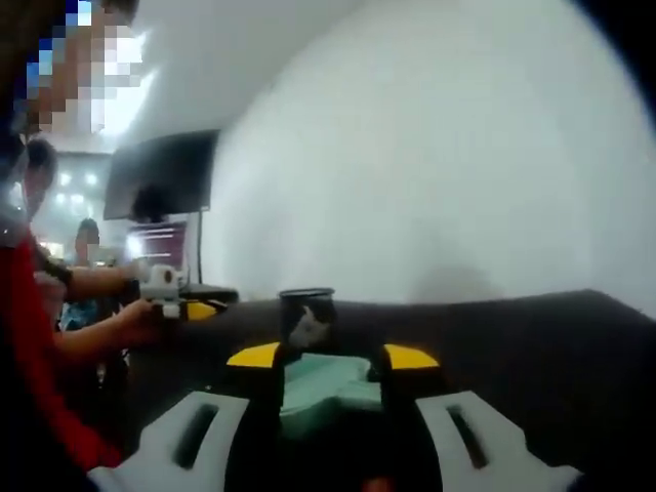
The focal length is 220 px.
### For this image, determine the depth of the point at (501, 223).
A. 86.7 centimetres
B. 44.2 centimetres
B.

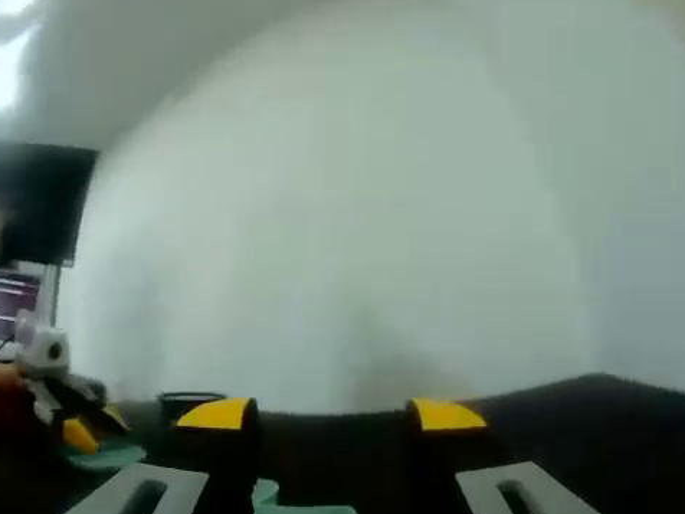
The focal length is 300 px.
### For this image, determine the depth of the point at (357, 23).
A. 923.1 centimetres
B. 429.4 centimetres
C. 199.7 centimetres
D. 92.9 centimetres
D.

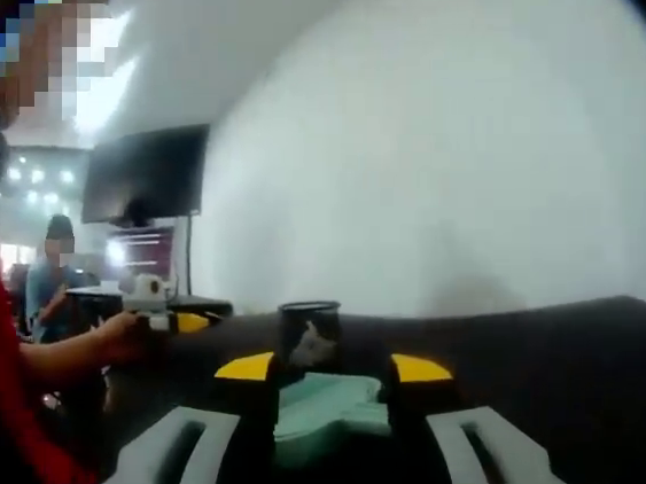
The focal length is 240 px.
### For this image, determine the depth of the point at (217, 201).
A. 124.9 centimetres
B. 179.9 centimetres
B.

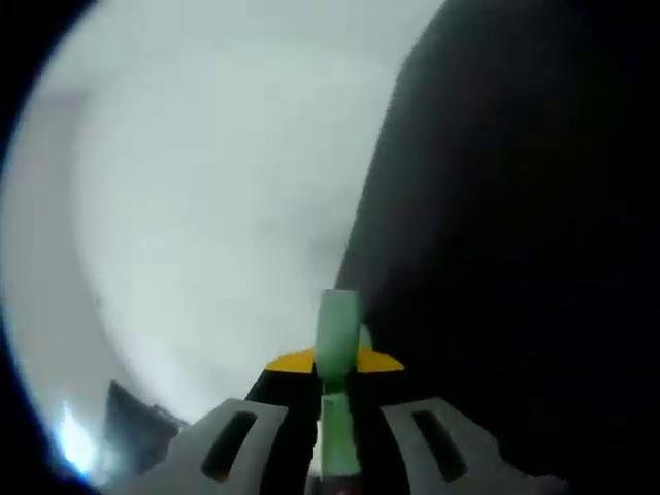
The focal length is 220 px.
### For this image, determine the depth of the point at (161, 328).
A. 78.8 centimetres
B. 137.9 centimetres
A.

